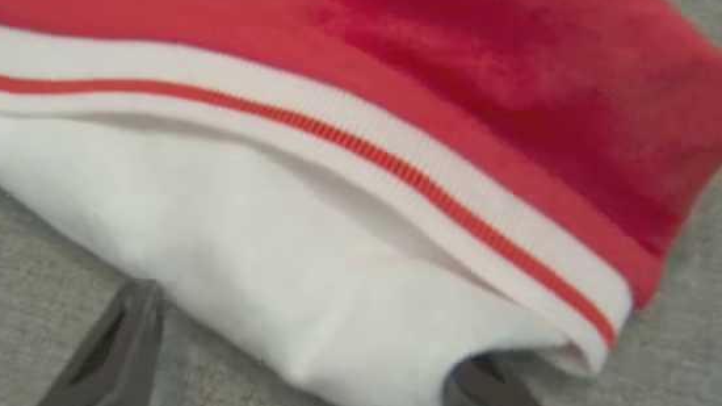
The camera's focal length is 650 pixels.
The actual distance between the spot at (578,159) and the white fabric at pixel (276,248) is close to 50 millimeters.
The white fabric at pixel (276,248) has a depth from the camera of 100 millimeters.
A string stretched from the spot at (385,270) to the spot at (92,8) would measure 73 millimeters.
Seen from the camera, the spot at (168,199) lies at a depth of 105 millimeters.
